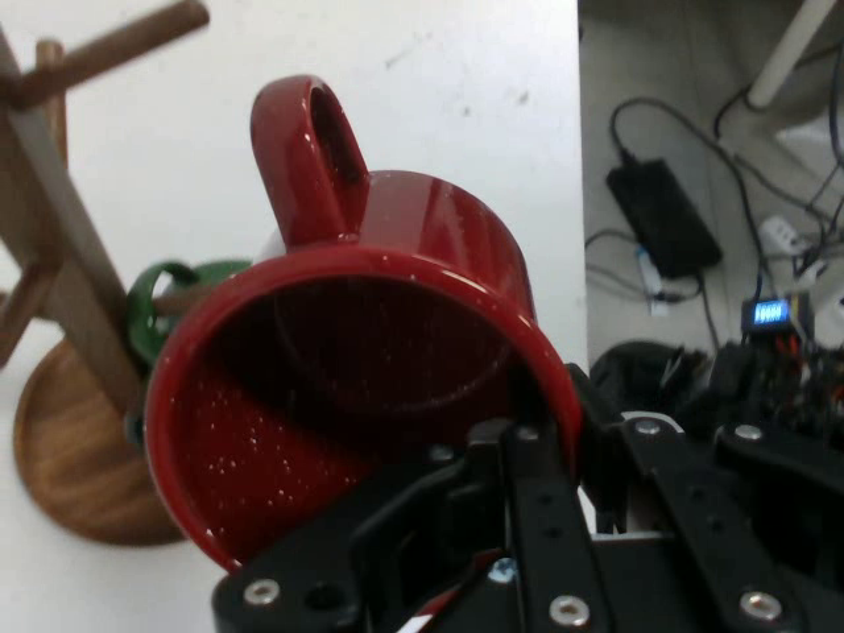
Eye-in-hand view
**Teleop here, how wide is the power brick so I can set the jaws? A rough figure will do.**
10 cm

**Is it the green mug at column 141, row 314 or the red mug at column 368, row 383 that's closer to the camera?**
the red mug

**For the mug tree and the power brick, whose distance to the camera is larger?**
the power brick

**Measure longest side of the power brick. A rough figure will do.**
20 cm

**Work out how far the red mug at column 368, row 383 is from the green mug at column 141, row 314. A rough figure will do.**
13 cm

